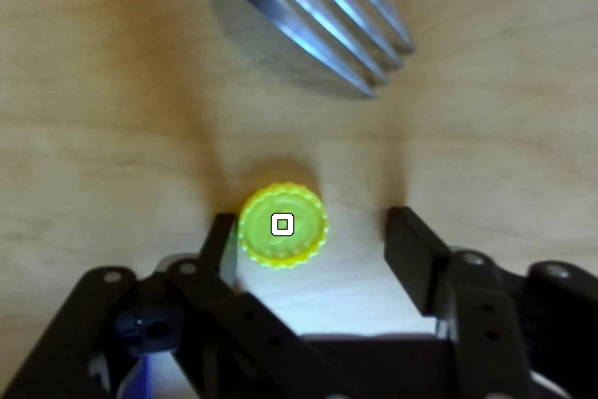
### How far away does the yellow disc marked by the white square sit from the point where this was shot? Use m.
~0.158m

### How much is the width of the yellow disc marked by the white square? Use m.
~0.031m

